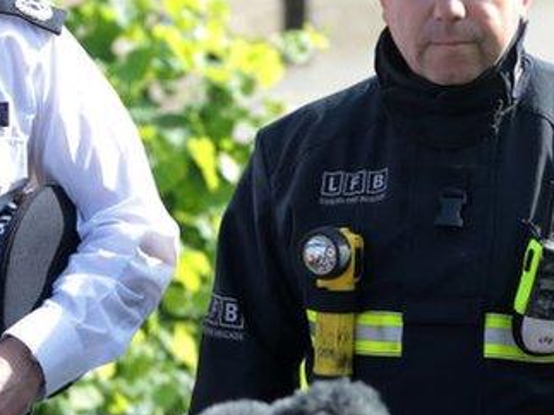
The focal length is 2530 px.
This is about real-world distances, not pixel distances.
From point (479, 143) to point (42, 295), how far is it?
2.60ft

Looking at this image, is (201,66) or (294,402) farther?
(201,66)

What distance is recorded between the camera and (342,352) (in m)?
3.86

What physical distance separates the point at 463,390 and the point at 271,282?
39cm

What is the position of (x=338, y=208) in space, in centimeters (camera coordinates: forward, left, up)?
(389, -9, 0)

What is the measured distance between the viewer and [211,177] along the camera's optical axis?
717 centimetres

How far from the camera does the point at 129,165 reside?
432cm

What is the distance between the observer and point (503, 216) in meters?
3.83

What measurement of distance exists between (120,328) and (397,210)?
1.95 feet

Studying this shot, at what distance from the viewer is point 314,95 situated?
1434 cm

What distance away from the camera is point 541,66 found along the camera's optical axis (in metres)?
3.96

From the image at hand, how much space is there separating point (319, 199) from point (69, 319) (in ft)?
1.59

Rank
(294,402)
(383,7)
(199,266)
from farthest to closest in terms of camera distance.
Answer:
(199,266), (383,7), (294,402)

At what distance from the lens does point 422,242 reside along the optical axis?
3835mm

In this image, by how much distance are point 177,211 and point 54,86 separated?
2.97 meters

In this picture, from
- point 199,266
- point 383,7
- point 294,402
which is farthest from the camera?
point 199,266

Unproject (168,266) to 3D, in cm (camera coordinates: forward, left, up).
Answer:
(433, 18, -10)

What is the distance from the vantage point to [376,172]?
3.89 m

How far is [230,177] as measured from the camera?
7.23 meters

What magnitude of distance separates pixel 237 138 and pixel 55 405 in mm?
1037

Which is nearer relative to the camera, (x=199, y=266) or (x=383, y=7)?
(x=383, y=7)

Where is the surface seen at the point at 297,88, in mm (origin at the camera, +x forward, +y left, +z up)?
(14709, -120, 692)
